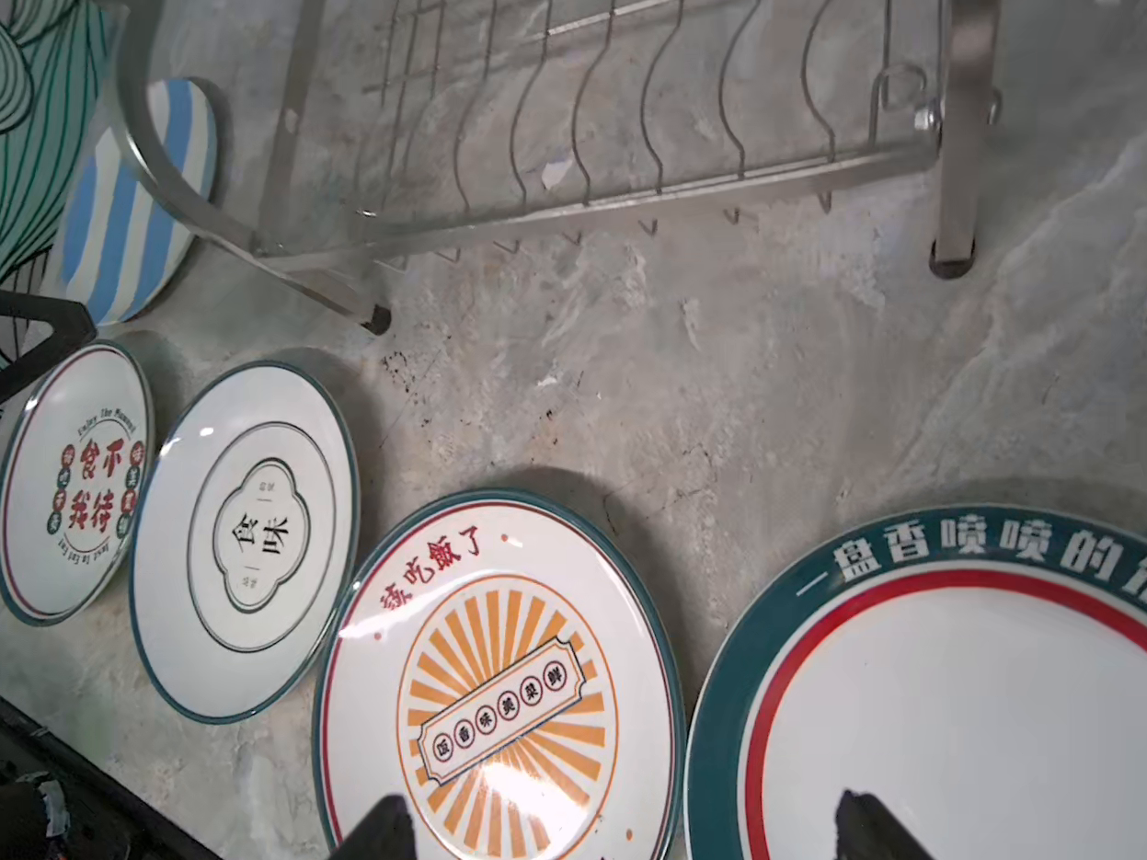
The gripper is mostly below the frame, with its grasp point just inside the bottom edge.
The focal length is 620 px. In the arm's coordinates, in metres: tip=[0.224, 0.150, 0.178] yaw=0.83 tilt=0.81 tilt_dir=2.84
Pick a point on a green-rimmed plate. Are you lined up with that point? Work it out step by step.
Green-rimmed plate: at (1139, 772)
Where the gripper would land if lowered vertically: (788, 713)
Error right in the picture ~ 0.106 m
Error up in the picture ~ -0.013 m
Picture right, in the arm's axes = (cos(yaw), sin(yaw)) = (cos(0.83), sin(0.83)) = (0.675, 0.738)
Picture up, in the arm's axes = (-sin(yaw), cos(yaw)) = (-0.738, 0.675)
Move = error right * picture right + error up * picture up = 0.106 * (0.675, 0.738) + (-0.013) * (-0.738, 0.675) = (0.081, 0.069) m
Target = tip + move = (0.224, 0.150) + (0.081, 0.069) = (0.305, 0.219) m
Length of the move = sqrt(0.081**2 + 0.069**2) = 0.106 m
Lined up (within 0.02 m)? 0.106 >= 0.02, so no
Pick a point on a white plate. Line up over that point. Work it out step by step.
White plate: at (249, 503)
Where the gripper would land if lowered vertically: (788, 713)
Error right in the picture ~ -0.329 m
Error up in the picture ~ 0.107 m
Picture right, in the arm's axes = (cos(yaw), sin(yaw)) = (cos(0.83), sin(0.83)) = (0.675, 0.738)
Picture up, in the arm's axes = (-sin(yaw), cos(yaw)) = (-0.738, 0.675)
Move = error right * picture right + error up * picture up = -0.329 * (0.675, 0.738) + 0.107 * (-0.738, 0.675) = (-0.301, -0.171) m
Target = tip + move = (0.224, 0.150) + (-0.301, -0.171) = (-0.077, -0.021) m
Length of the move = sqrt((-0.301)**2 + (-0.171)**2) = 0.346 m
Lined up before the move (within 0.02 m)? 0.346 >= 0.02, so no
